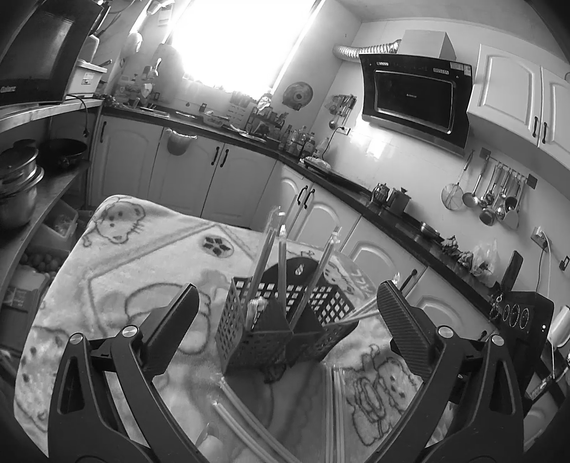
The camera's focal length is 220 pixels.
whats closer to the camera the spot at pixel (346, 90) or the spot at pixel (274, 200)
The spot at pixel (274, 200)
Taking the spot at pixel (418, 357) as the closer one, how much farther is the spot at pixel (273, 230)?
About 19.1cm
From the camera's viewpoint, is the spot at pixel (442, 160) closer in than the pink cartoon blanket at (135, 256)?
No
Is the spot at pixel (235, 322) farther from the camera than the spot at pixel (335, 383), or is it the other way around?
The spot at pixel (335, 383)
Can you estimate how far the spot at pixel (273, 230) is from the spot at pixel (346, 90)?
About 214.8cm
